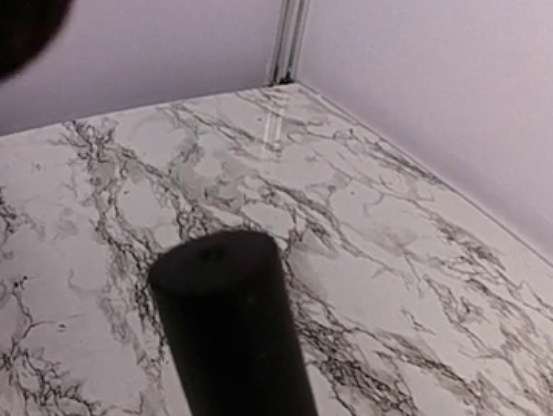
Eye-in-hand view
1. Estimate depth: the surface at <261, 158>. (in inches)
24
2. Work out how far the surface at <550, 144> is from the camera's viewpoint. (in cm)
54
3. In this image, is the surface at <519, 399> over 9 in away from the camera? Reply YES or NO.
YES
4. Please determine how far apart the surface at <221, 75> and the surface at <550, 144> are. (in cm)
49
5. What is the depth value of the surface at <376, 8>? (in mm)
694
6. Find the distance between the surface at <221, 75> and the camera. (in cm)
81
